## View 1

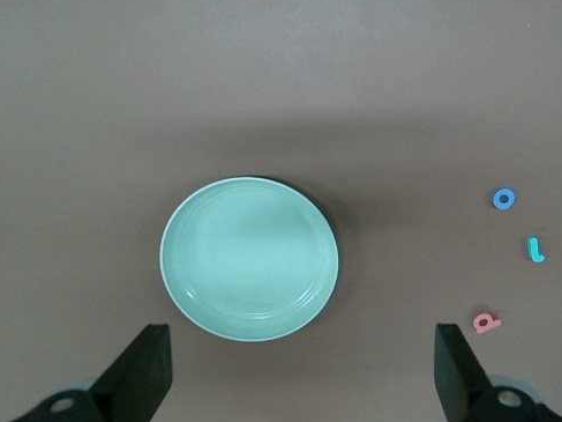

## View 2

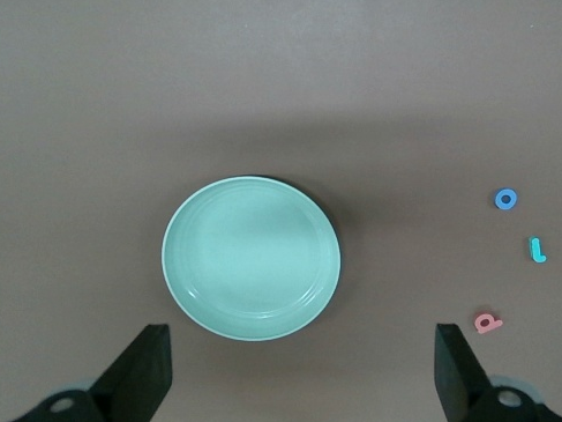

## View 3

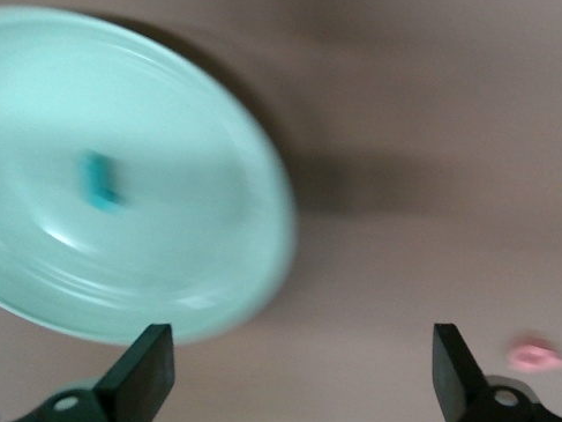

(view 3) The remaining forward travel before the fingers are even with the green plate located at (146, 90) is six centimetres.
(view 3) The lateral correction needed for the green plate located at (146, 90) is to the left.
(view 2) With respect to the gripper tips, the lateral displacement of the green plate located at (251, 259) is eight centimetres left.
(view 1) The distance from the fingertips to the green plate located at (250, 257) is thirty-six centimetres.
